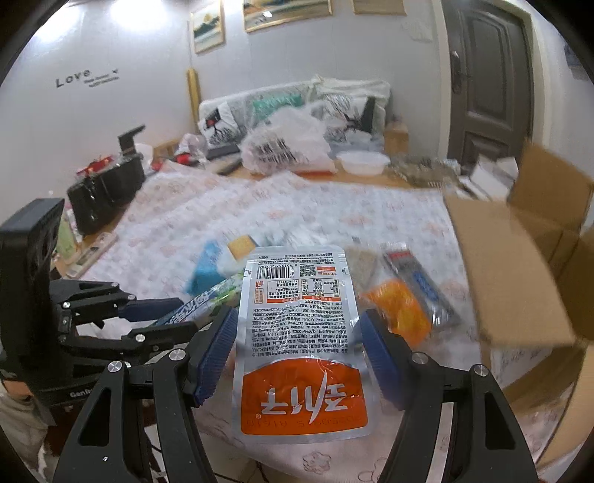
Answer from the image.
the black pot at pixel <108, 186> to the bar at pixel <201, 303> depth separation:
29.0 centimetres
the white bowl at pixel <362, 162> distance to camera:
55.1 centimetres
the silver-and-orange pouch at pixel <299, 342> vs the orange packet at pixel <399, 314> nearer:
The silver-and-orange pouch
the white plastic bag at pixel <286, 149> z-depth:
47.6 centimetres
closer to camera (the dark sachet at pixel <420, 282> vs the point at <322, 323>):
The point at <322, 323>
